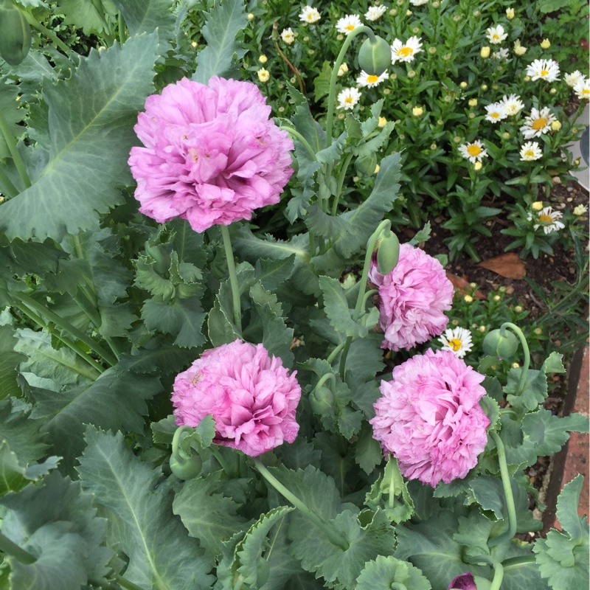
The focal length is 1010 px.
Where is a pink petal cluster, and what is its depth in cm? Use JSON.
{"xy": [208, 153], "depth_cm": 57.0}
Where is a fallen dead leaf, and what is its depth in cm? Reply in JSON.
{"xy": [506, 265], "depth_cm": 124.4}
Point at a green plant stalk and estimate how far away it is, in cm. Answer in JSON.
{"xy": [361, 289], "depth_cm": 66.9}
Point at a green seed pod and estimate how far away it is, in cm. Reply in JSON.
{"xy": [388, 253], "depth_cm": 64.2}
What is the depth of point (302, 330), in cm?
82.9
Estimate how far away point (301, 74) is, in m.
1.33
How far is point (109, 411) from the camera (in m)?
0.72
